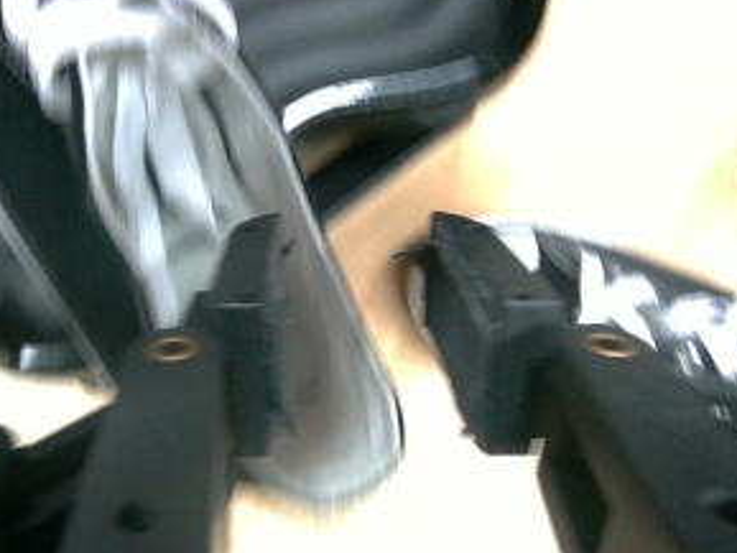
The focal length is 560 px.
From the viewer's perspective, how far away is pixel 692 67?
0.371 metres

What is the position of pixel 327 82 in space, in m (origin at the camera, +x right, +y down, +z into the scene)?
(-0.018, -0.082, 0.234)

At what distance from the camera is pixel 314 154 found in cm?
31.8

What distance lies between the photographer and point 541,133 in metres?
0.343

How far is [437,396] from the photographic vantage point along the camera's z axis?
0.978ft

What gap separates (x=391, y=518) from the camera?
0.920 ft

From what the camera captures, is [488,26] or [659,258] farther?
[659,258]

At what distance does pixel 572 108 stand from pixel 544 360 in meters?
0.309

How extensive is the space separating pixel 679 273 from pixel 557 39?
170mm

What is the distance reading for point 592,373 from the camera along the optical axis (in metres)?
0.071

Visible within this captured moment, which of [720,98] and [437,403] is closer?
[437,403]

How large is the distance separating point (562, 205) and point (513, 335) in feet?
0.902

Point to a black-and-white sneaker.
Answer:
[159, 128]

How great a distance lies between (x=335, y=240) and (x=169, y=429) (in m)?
0.252

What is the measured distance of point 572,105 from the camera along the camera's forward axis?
1.151 feet

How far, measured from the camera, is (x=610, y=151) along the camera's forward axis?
0.348m

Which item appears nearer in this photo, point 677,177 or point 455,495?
point 455,495

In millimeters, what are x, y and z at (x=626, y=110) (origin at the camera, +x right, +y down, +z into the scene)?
(158, -103, 356)
